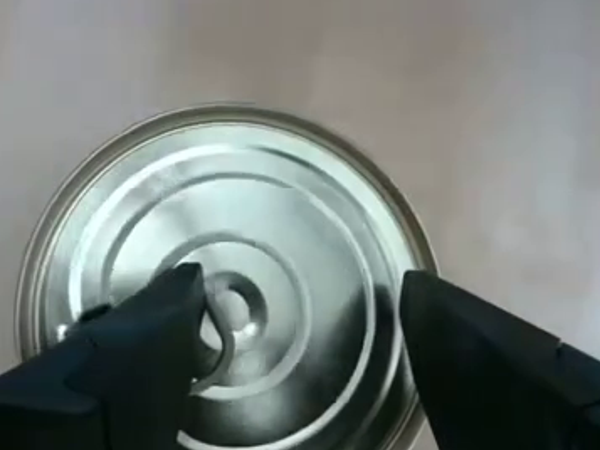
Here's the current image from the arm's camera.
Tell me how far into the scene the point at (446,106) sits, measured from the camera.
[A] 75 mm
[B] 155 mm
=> B
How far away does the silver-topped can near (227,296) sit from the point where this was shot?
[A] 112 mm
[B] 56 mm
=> A
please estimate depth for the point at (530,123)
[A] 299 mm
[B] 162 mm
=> B
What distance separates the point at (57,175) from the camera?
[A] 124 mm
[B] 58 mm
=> A
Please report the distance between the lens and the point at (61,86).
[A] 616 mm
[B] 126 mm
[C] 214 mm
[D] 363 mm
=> B
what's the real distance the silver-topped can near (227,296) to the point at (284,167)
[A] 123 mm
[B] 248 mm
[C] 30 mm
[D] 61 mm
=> C
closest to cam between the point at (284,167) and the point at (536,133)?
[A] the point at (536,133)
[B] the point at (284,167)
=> B
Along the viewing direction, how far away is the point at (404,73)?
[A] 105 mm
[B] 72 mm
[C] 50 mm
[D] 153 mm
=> D
